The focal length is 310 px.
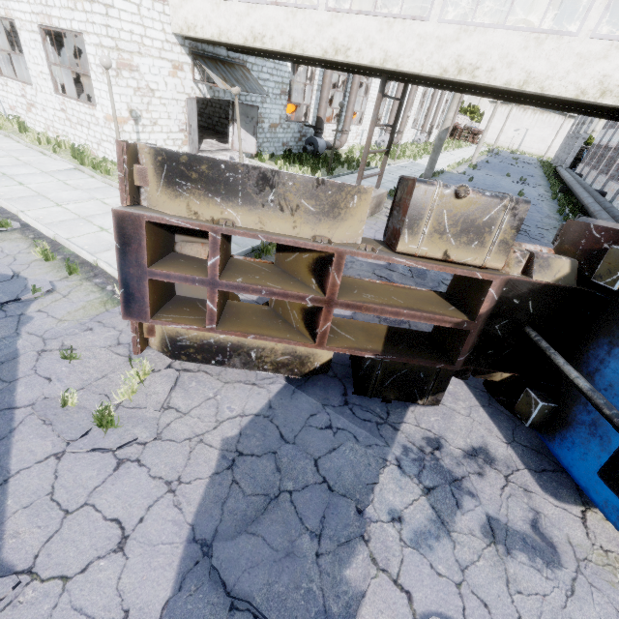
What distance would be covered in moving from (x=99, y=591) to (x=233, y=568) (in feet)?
3.66

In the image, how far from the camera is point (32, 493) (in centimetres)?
309

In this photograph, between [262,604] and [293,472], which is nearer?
[262,604]

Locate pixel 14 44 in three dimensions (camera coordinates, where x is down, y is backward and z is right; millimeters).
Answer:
(-17534, -20516, -19522)

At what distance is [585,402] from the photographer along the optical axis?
12.6 feet

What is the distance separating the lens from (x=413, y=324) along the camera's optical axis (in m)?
6.66

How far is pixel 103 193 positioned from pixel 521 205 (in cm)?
1095

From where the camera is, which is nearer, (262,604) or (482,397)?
(262,604)

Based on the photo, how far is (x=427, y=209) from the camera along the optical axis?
11.8 ft

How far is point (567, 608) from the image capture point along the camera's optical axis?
3.07 metres

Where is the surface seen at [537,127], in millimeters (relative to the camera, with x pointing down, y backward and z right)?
(-38031, -64562, 47514)

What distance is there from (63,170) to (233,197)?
10.9m

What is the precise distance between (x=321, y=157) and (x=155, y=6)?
11.3m

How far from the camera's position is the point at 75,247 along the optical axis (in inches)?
260

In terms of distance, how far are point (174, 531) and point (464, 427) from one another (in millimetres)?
4018

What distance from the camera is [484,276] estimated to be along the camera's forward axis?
147 inches

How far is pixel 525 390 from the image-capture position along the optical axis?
14.8 ft

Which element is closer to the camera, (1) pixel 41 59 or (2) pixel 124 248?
(2) pixel 124 248

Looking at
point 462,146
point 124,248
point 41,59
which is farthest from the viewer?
point 462,146

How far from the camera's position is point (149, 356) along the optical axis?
4738 millimetres

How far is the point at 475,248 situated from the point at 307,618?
163 inches

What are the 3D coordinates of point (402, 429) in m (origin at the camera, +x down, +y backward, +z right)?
(1.73, -4.44, 1.34)

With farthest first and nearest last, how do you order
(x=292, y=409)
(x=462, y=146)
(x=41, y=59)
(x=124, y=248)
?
(x=462, y=146)
(x=41, y=59)
(x=292, y=409)
(x=124, y=248)
